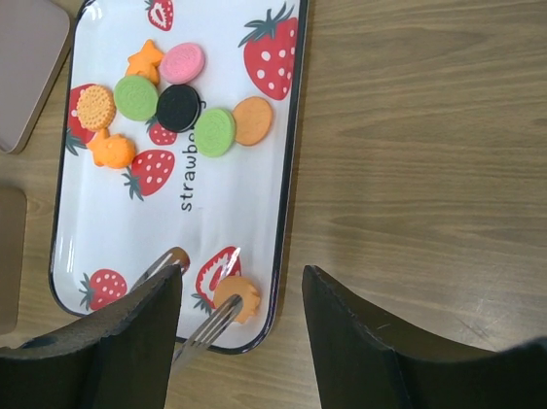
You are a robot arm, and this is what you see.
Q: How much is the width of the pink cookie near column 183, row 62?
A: 1.7 inches
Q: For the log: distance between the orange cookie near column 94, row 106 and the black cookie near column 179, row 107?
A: 4.2 inches
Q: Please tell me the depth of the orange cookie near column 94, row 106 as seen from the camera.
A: 15.8 inches
